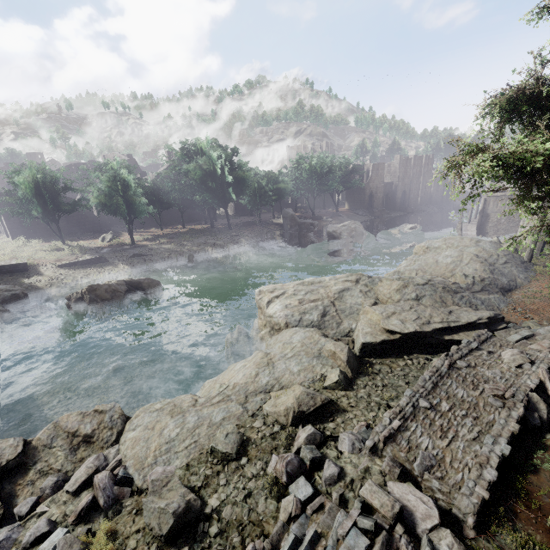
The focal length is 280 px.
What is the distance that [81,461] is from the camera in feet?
24.1

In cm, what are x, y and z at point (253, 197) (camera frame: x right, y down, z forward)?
(-343, -1266, 4478)

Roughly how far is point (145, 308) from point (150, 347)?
631cm

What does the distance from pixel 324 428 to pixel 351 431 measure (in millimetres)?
786

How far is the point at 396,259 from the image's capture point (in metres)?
32.2

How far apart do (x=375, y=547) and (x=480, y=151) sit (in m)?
9.83

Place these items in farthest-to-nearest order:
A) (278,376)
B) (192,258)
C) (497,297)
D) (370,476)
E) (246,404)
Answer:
1. (192,258)
2. (497,297)
3. (278,376)
4. (246,404)
5. (370,476)

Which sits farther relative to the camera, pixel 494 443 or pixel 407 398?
pixel 407 398

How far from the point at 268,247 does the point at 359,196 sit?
118 feet

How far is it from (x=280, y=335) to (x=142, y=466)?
21.9ft

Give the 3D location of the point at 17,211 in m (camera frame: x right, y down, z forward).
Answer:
(-27.27, -6.69, 29.14)

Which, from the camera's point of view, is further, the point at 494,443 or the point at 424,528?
the point at 494,443

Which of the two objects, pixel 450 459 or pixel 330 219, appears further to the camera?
pixel 330 219

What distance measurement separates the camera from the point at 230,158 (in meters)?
37.6

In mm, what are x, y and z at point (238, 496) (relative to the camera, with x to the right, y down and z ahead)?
(-721, 4366, 5426)

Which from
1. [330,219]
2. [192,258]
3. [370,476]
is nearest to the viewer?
[370,476]

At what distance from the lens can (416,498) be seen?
4766mm

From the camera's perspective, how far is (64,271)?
952 inches

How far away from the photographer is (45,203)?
95.4ft

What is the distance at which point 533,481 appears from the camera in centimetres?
520

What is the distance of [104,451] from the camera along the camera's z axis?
7.55 m

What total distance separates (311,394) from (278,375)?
6.23 ft

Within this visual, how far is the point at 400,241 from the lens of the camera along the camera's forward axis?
137 ft
